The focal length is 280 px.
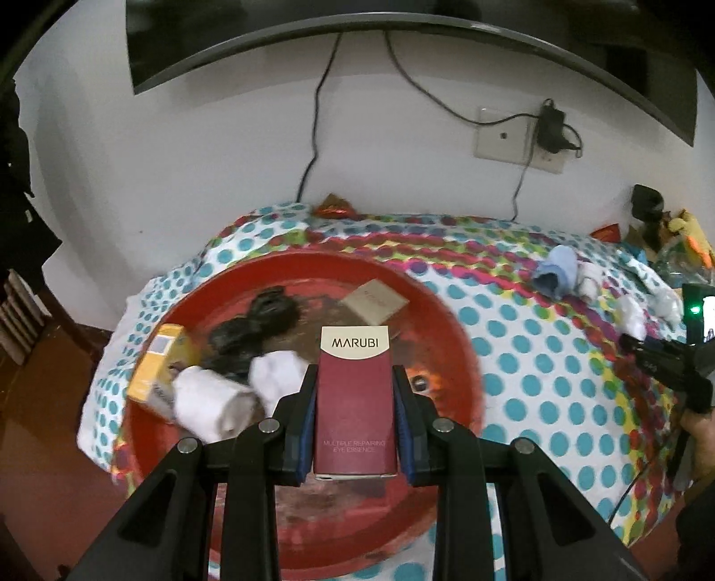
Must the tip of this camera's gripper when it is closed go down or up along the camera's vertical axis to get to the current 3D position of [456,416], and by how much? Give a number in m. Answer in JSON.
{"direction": "down", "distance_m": 0.057}

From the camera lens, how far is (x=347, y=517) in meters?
0.158

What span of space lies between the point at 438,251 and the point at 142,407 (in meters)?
0.408

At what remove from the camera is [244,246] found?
37.3cm

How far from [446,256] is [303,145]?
282 mm

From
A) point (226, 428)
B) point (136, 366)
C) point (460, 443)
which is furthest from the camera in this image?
point (136, 366)

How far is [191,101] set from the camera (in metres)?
0.313

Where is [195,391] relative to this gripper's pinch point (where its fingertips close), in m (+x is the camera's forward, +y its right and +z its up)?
(0.052, -0.126, -0.034)

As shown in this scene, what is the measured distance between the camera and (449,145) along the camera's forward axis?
1.169 feet

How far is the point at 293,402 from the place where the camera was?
3.66 inches

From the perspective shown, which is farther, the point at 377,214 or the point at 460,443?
the point at 377,214

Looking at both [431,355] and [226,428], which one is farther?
[431,355]

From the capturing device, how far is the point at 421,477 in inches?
2.52

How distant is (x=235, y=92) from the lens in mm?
310

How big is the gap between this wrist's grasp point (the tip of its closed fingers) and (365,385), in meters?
0.033

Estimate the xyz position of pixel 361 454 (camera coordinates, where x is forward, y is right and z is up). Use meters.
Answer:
(0.084, 0.002, -0.051)

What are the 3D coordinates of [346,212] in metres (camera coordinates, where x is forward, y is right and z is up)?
(0.440, -0.016, 0.151)

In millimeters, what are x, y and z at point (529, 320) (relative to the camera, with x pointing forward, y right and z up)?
(278, 204, -19)

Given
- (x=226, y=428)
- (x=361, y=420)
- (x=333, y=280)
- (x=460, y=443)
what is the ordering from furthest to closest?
(x=333, y=280)
(x=226, y=428)
(x=361, y=420)
(x=460, y=443)

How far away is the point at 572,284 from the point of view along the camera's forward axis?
0.910 ft

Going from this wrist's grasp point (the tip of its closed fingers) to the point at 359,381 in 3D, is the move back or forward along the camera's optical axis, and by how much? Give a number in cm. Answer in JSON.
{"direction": "back", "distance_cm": 3.1}

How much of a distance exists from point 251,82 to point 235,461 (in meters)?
0.473

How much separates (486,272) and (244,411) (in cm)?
32.8

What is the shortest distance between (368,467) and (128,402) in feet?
0.788

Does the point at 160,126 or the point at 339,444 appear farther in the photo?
the point at 160,126

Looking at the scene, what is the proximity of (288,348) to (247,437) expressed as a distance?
0.203m

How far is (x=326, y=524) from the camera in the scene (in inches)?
6.06
